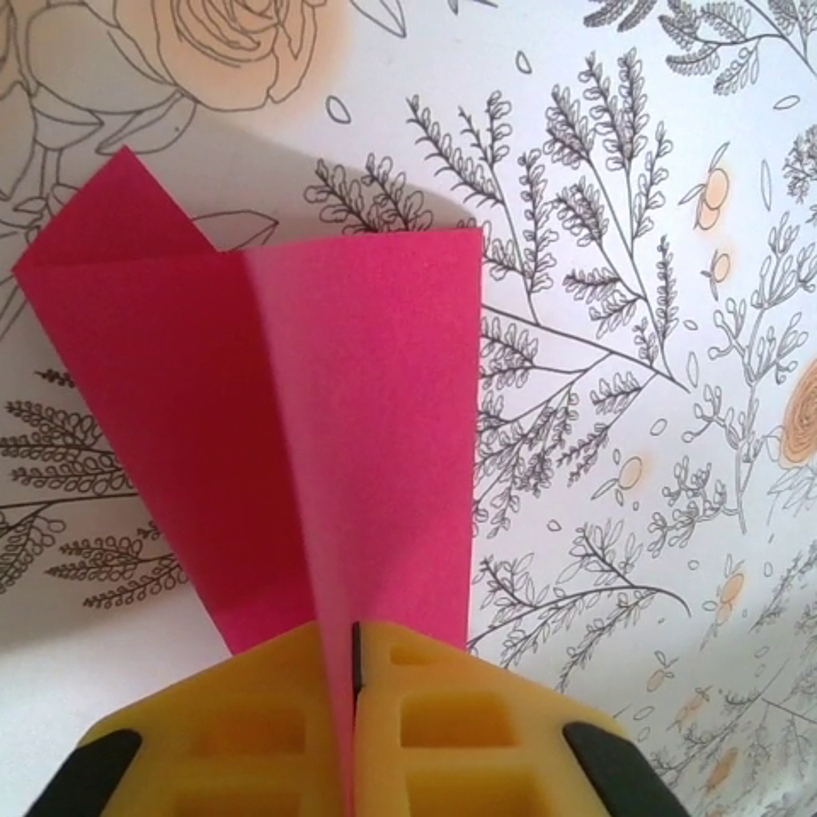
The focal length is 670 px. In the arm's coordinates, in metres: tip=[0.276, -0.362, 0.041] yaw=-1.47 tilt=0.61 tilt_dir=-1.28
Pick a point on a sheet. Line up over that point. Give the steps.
Sheet: pixel (661, 162)
Spot straight below the gripper: (289, 591)
Offset right in the picture ≈ 0.095 m
Offset up in the picture ≈ 0.065 m
Picture right, in the arm's axes = (cos(yaw), sin(yaw)) = (cos(-1.47), sin(-1.47)) = (0.101, -0.995)
Picture up, in the arm's axes = (-sin(yaw), cos(yaw)) = (0.995, 0.101)
Move = offset right × picture right + offset up × picture up = 0.095 × (0.101, -0.995) + 0.065 × (0.995, 0.101) = (0.074, -0.088) m
Target = tip + move = (0.276, -0.362) + (0.074, -0.088) = (0.350, -0.450) m
Distance to move = √(0.074² + (-0.088)²) = 0.115 m
Lined up already (within 0.02 m)? 0.115 ≥ 0.02, so no
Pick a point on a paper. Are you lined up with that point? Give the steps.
Paper: pixel (252, 382)
Spot straight below the gripper: (289, 591)
Offset right in the picture ≈ -0.004 m
Offset up in the picture ≈ 0.037 m
Picture right, in the arm's axes = (cos(yaw), sin(yaw)) = (cos(-1.47), sin(-1.47)) = (0.101, -0.995)
Picture up, in the arm's axes = (-sin(yaw), cos(yaw)) = (0.995, 0.101)
Move = offset right × picture right + offset up × picture up = -0.004 × (0.101, -0.995) + 0.037 × (0.995, 0.101) = (0.036, 0.008) m
Target = tip + move = (0.276, -0.362) + (0.036, 0.008) = (0.312, -0.354) m
Distance to move = √(0.036² + 0.008²) = 0.037 m
Lined up (within 0.02 m)? 0.037 ≥ 0.02, so no
